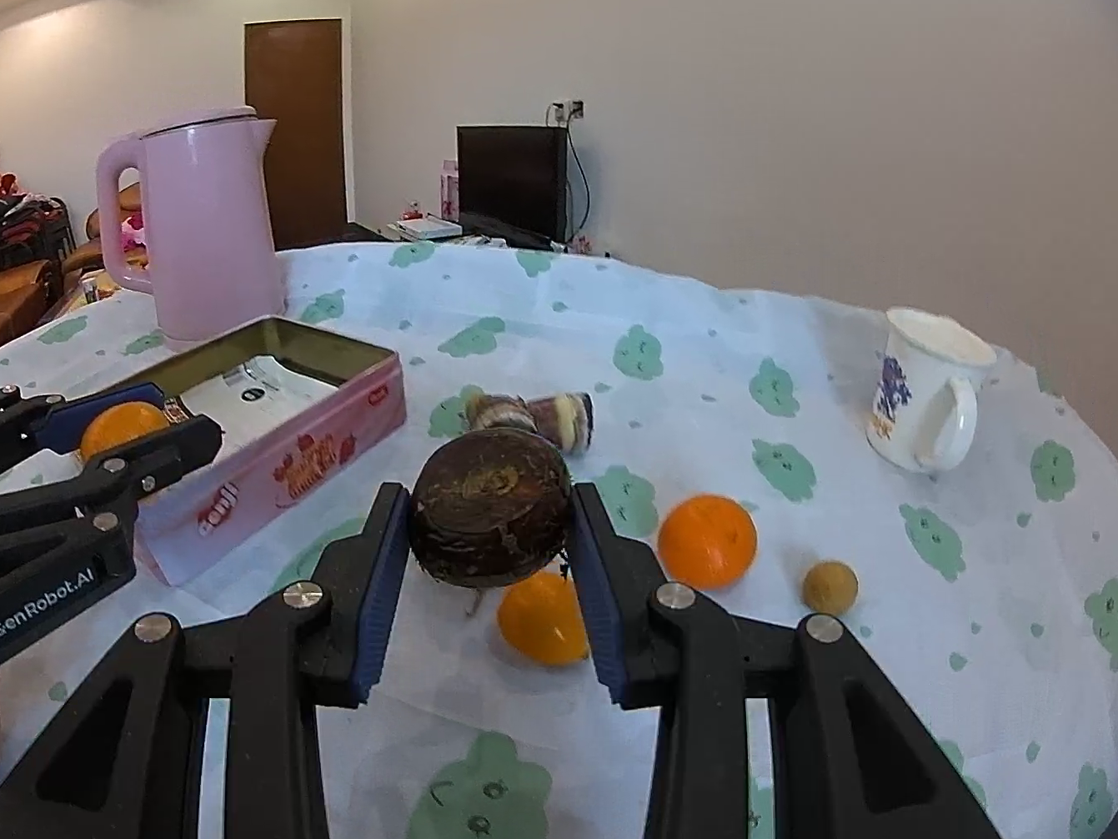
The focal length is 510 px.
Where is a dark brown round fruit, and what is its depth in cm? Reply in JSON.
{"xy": [488, 519], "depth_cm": 10.3}
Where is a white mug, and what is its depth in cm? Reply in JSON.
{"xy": [924, 409], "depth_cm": 25.0}
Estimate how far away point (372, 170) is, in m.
3.742
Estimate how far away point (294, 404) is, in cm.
35.6
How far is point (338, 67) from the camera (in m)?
3.818
